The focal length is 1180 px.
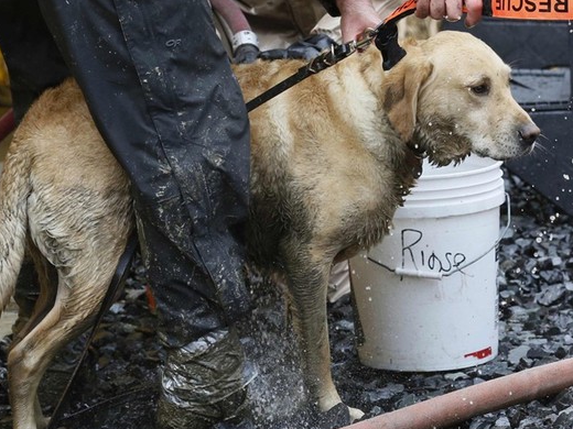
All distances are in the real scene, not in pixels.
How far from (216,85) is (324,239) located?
2.12 feet

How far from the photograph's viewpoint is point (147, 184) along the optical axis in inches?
140

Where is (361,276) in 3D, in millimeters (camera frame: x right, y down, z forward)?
(285, 235, 4463)

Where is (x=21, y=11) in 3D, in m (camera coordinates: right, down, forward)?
(-0.89, -0.68, 3.98)

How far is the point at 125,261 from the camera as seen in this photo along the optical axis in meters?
3.83

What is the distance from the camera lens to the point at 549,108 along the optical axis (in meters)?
6.36

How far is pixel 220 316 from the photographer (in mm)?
3769

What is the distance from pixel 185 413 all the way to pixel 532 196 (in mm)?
3562

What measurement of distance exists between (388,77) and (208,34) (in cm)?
61

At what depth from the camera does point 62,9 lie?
3434 millimetres

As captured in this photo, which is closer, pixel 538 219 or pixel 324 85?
pixel 324 85

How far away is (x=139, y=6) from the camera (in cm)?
344

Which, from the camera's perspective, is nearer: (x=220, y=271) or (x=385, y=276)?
(x=220, y=271)

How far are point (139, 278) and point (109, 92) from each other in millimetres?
2382

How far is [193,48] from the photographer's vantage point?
11.7ft

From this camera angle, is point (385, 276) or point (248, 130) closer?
point (248, 130)

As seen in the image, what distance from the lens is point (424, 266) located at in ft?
14.2

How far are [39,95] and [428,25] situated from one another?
361cm

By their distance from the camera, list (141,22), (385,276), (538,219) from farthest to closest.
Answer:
(538,219) → (385,276) → (141,22)

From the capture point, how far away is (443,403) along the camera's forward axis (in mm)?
3680

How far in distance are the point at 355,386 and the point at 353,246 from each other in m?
0.68

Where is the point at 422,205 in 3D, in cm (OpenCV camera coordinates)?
(49, -3, 429)

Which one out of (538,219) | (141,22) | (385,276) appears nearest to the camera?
(141,22)
